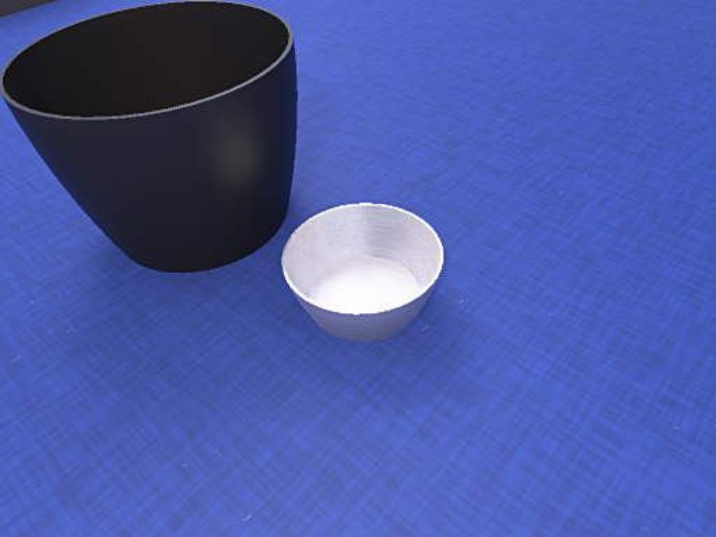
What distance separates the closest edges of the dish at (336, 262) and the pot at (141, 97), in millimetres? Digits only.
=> 29
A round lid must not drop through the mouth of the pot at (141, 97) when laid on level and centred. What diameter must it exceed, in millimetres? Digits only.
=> 154
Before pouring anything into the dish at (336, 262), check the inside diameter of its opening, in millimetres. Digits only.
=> 85
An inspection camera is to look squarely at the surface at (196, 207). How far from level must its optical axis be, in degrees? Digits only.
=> 10
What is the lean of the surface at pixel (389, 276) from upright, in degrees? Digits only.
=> 90
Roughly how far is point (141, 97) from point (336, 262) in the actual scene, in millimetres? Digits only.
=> 190
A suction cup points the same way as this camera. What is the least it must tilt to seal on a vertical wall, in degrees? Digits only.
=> 44
